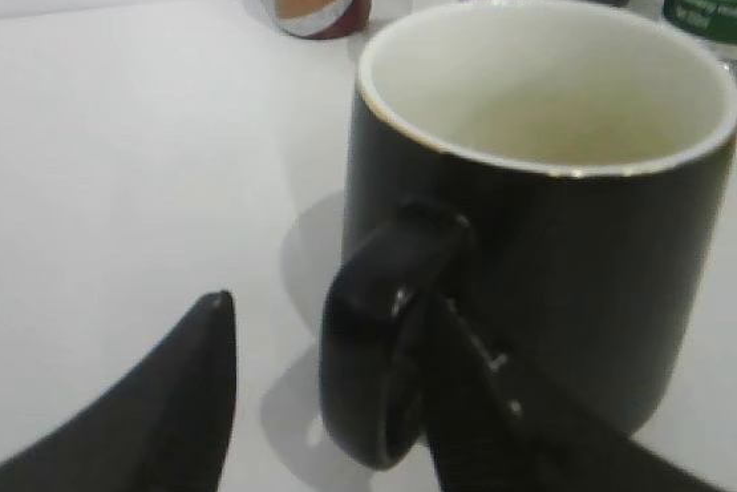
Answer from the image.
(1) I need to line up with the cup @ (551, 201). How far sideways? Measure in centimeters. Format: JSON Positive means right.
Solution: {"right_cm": 3.9}
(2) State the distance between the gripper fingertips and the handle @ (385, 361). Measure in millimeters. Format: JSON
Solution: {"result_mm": 14}
